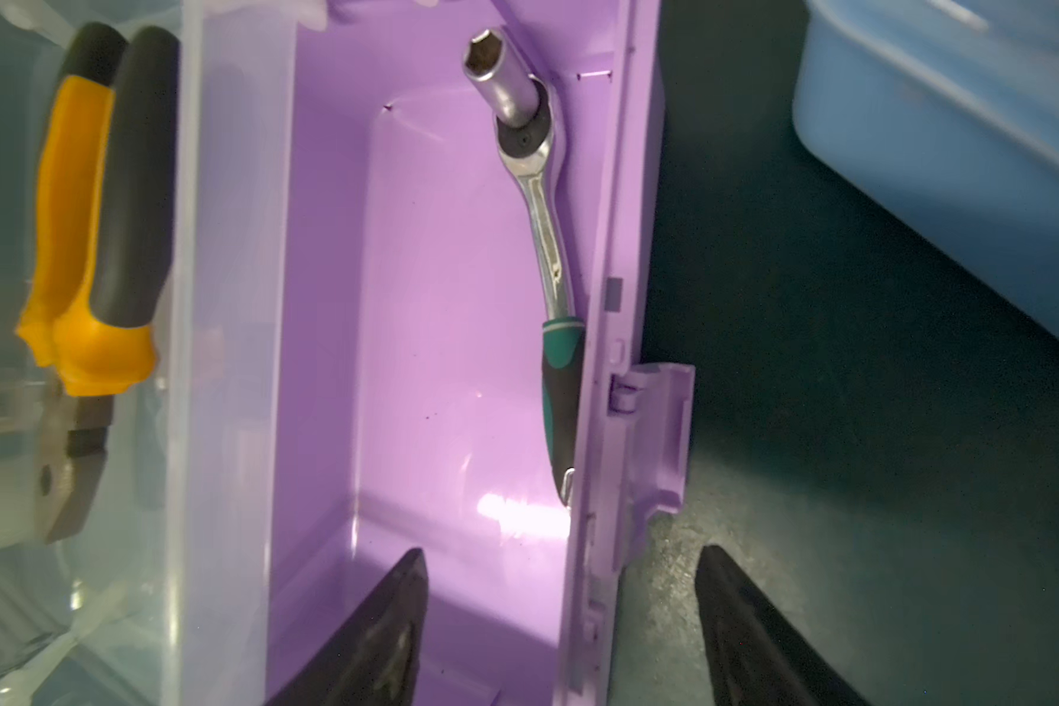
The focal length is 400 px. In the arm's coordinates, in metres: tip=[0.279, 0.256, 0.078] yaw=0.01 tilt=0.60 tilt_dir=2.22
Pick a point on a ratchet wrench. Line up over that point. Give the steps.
Ratchet wrench: pixel (546, 245)
Spot straight below the gripper: (549, 577)
Gap right in the picture ≈ -0.022 m
Gap up in the picture ≈ 0.089 m
Picture right, in the arm's axes = (cos(yaw), sin(yaw)) = (cos(0.01), sin(0.01)) = (1.000, 0.010)
Picture up, in the arm's axes = (-sin(yaw), cos(yaw)) = (-0.010, 1.000)
Move = gap right * picture right + gap up * picture up = -0.022 * (1.000, 0.010) + 0.089 * (-0.010, 1.000) = (-0.023, 0.089) m
Target = tip + move = (0.279, 0.256) + (-0.023, 0.089) = (0.256, 0.345) m
Length of the move = sqrt((-0.023)^2 + 0.089^2) = 0.092 m
Already lined up (within 0.02 m)? 0.092 >= 0.02, so no
